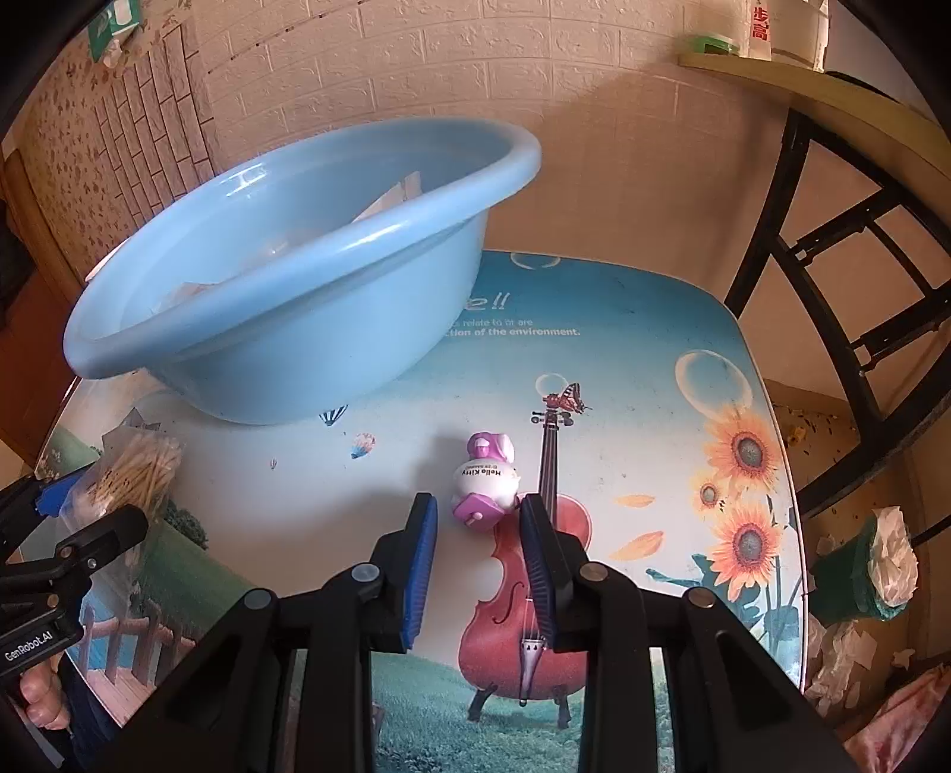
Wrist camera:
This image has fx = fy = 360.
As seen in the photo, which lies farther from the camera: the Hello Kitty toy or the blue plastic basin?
the Hello Kitty toy
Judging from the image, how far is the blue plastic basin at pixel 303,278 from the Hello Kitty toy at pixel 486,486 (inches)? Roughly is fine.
3 inches
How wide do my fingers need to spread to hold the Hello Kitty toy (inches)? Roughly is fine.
1 inch
